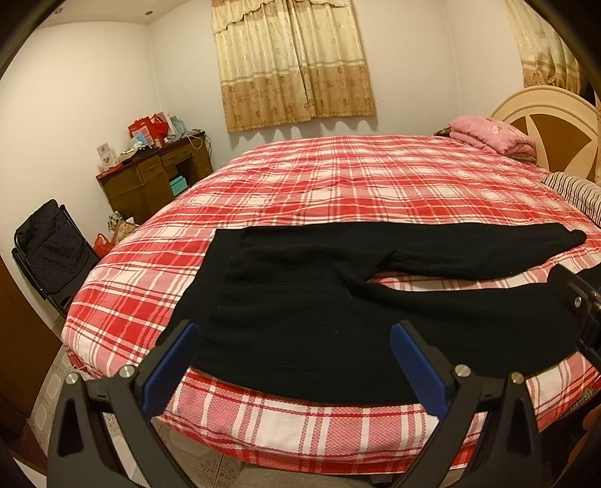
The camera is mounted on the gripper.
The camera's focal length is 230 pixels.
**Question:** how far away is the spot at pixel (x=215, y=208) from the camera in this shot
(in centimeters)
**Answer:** 55.5

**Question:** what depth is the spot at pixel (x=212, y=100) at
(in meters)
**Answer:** 2.005

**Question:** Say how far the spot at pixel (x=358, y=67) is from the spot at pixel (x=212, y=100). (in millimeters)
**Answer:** 1588

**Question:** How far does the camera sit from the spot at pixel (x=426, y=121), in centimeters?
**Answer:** 177.1

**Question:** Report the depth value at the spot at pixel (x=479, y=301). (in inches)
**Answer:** 8.7

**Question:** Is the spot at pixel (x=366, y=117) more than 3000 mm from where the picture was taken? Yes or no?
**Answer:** no

